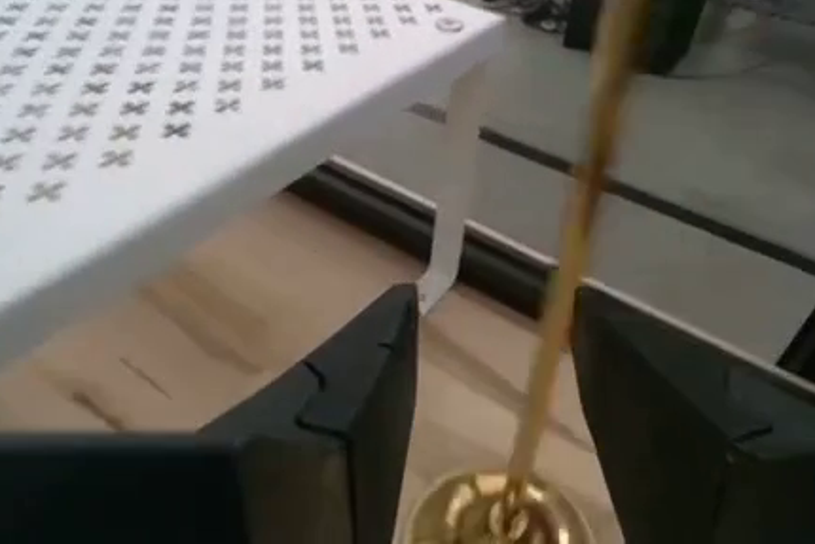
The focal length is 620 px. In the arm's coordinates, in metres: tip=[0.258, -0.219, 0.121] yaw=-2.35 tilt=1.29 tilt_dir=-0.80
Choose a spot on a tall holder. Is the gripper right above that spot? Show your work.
Tall holder: pixel (489, 507)
Going straight down, the gripper lands at: (497, 320)
Offset right in the picture ≈ 0.012 m
Offset up in the picture ≈ 0.018 m (as if seen from straight overhead; perspective puts the point's pixel below the landing spot)
Picture right, in the arm's axes = (cos(yaw), sin(yaw)) = (cos(-2.35), sin(-2.35)) = (-0.703, -0.711)
Picture up, in the arm's axes = (-sin(yaw), cos(yaw)) = (0.711, -0.703)
Move = offset right × picture right + offset up × picture up = 0.012 × (-0.703, -0.711) + 0.018 × (0.711, -0.703) = (0.004, -0.021) m
New position = tip + move = (0.258, -0.219) + (0.004, -0.021) = (0.262, -0.240) m
Length of the move = √(0.004² + (-0.021)²) = 0.021 m
Lined up (within 0.02 m)? 0.021 ≥ 0.02, so no
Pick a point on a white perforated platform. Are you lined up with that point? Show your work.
White perforated platform: pixel (107, 63)
Going straight down, the gripper lands at: (497, 320)
Offset right in the picture ≈ -0.103 m
Offset up in the picture ≈ 0.085 m
Picture right, in the arm's axes = (cos(yaw), sin(yaw)) = (cos(-2.35), sin(-2.35)) = (-0.703, -0.711)
Picture up, in the arm's axes = (-sin(yaw), cos(yaw)) = (0.711, -0.703)
Move = offset right × picture right + offset up × picture up = -0.103 × (-0.703, -0.711) + 0.085 × (0.711, -0.703) = (0.133, 0.013) m
New position = tip + move = (0.258, -0.219) + (0.133, 0.013) = (0.391, -0.206) m
Length of the move = √(0.133² + 0.013²) = 0.134 m
Lined up (within 0.02 m)? 0.134 ≥ 0.02, so no
